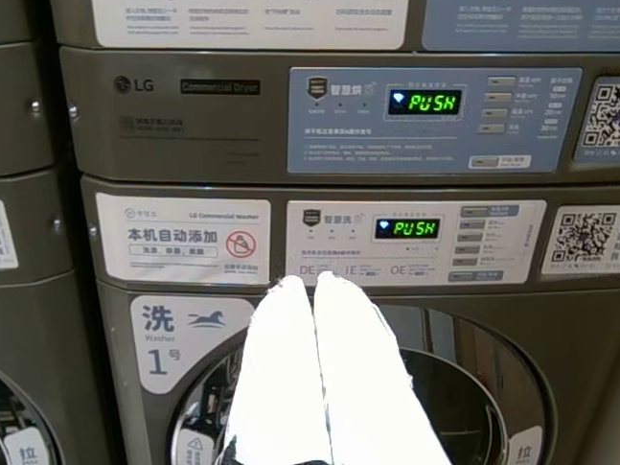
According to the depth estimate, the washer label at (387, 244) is 0.688 m from the camera.
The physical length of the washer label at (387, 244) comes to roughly 0.278 m.
